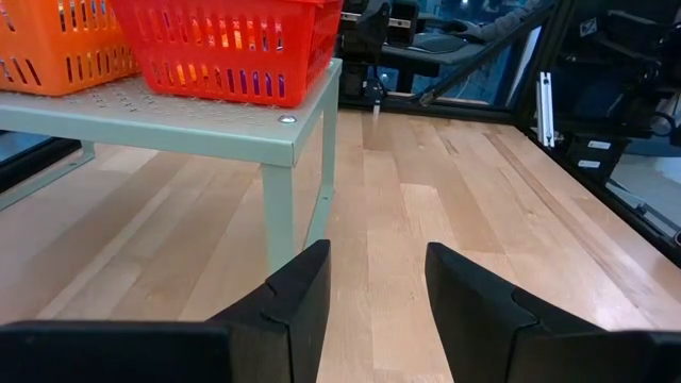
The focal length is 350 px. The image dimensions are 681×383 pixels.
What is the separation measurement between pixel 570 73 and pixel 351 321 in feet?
2.73

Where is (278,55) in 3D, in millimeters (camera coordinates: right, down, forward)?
(-34, -73, 179)

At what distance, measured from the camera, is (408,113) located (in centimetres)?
81.0

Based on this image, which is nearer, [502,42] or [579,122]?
[502,42]

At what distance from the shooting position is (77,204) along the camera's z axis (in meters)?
0.38

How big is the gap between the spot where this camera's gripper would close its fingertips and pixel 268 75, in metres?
0.13

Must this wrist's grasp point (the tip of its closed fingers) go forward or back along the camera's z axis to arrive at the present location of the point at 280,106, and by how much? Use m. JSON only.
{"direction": "forward", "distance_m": 0.093}

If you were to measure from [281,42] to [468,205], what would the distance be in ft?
1.16

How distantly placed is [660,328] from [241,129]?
0.38 metres

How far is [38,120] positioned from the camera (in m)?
0.17

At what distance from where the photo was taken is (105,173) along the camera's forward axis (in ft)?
1.43

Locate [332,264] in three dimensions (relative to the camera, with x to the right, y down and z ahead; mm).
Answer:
(-11, 66, 330)

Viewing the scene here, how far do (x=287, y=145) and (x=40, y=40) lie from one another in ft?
0.42

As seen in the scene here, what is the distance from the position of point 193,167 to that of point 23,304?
242 millimetres

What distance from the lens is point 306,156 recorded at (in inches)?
20.70

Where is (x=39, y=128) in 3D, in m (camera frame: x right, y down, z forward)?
(-0.149, -0.033, 0.167)

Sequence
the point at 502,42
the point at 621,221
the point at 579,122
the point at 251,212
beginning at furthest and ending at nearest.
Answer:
1. the point at 579,122
2. the point at 502,42
3. the point at 621,221
4. the point at 251,212

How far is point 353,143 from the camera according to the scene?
605 mm

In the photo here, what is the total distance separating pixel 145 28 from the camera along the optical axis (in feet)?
0.58

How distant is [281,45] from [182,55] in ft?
0.18

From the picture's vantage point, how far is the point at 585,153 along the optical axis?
2.807 feet

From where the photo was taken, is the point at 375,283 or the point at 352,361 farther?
the point at 375,283

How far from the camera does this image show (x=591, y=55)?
77.1cm

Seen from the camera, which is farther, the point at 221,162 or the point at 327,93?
the point at 221,162

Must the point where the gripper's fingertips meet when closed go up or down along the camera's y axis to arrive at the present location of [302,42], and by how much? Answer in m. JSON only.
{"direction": "up", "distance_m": 0.096}

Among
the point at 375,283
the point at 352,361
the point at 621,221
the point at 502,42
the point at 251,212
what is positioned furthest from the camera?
the point at 502,42

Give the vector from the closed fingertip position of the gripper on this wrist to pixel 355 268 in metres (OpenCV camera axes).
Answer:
(0.001, 0.049, 0.210)
